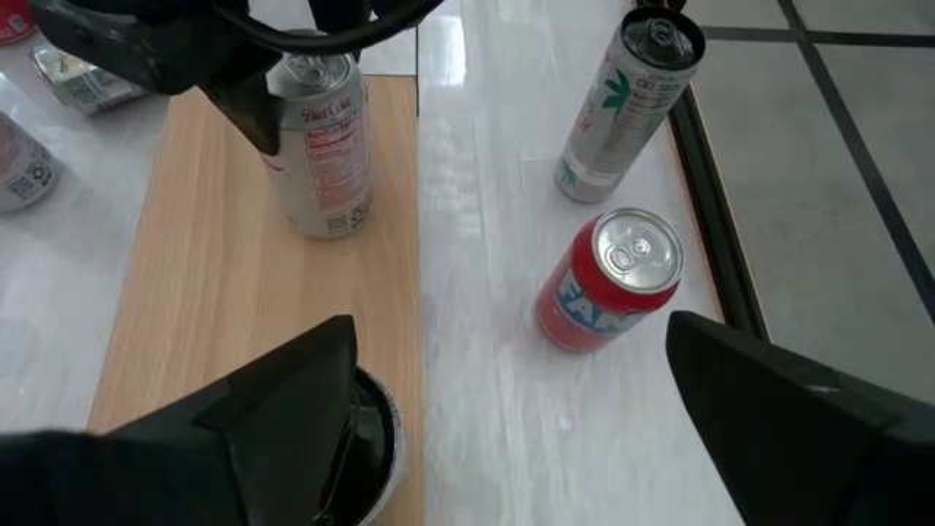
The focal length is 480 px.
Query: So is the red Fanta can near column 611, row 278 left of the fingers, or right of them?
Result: right
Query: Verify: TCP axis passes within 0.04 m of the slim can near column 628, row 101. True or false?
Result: false
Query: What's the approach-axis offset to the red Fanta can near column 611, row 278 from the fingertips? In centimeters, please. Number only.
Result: 14.7
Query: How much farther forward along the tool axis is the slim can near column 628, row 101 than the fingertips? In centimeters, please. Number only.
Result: 23.6
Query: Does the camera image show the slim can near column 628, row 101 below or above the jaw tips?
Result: above
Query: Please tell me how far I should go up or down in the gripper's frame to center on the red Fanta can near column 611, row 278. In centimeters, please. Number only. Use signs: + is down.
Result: 4.5
